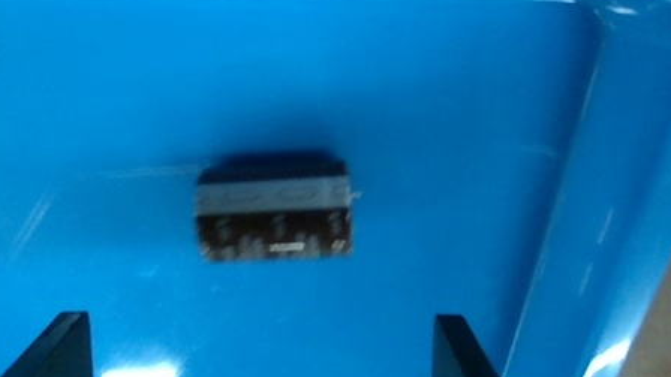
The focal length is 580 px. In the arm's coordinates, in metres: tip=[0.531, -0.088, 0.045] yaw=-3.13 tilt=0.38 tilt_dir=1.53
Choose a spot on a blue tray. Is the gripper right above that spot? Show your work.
Blue tray: pixel (35, 75)
Where the gripper would land: (271, 238)
Offset right in the picture ≈ -0.070 m
Offset up in the picture ≈ 0.065 m
Picture right, in the arm's axes = (cos(yaw), sin(yaw)) = (cos(-3.13), sin(-3.13)) = (-1.000, -0.012)
Picture up, in the arm's axes = (-sin(yaw), cos(yaw)) = (0.012, -1.000)
Move = offset right × picture right + offset up × picture up = -0.070 × (-1.000, -0.012) + 0.065 × (0.012, -1.000) = (0.071, -0.064) m
New position = tip + move = (0.531, -0.088) + (0.071, -0.064) = (0.602, -0.152) m
Length of the move = √(0.071² + (-0.064)²) = 0.096 m
Lined up (within 0.02 m)? 0.096 ≥ 0.02, so no
